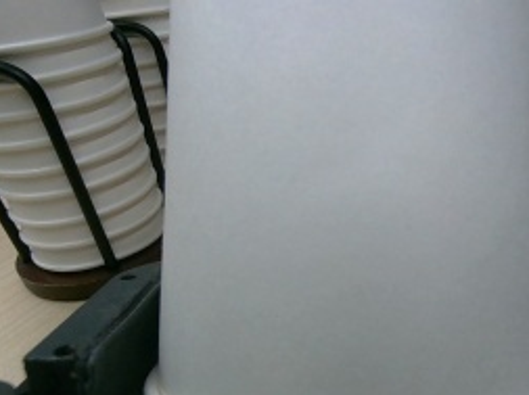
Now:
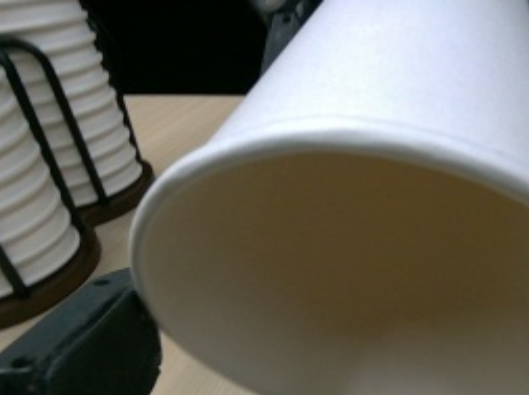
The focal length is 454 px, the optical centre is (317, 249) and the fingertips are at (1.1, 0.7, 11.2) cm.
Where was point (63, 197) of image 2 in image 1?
[158, 178]
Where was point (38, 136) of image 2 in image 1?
[143, 118]
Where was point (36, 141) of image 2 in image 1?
[141, 121]
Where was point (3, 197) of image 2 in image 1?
[106, 172]
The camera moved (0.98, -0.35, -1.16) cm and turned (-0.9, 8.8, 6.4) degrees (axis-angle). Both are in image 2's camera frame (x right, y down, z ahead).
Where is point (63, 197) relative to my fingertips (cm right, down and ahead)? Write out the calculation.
In image 1: (158, 178)
Lens distortion: small
Without the rotation = (158, 178) rotated by (0.9, -8.8, -6.4) degrees = (66, 189)
Shift in y = 189 − 197 = -8 px, too small to triangulate
Estimated depth ≈ 28.5 cm
Right of the camera ≈ -16.1 cm
Down from the camera ≈ -3.3 cm
From the fingertips = (right, down, depth) − fingertips = (-16.1, -3.3, 28.5) − (1.1, 0.7, 11.2) = (-17.2, -4.0, 17.3) cm
Between the fingers? no
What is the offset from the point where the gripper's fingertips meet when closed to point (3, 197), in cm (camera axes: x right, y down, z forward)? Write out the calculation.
In image 1: (106, 172)
Lens distortion: small
Without the rotation = (106, 172) rotated by (0.9, -8.8, -6.4) degrees = (5, 188)
Shift in y = 188 − 197 = -9 px, too small to triangulate
Estimated depth ≈ 23.3 cm
Right of the camera ≈ -16.3 cm
Down from the camera ≈ -2.7 cm
From the fingertips = (right, down, depth) − fingertips = (-16.3, -2.7, 23.3) − (1.1, 0.7, 11.2) = (-17.4, -3.4, 12.1) cm
Between the fingers? no
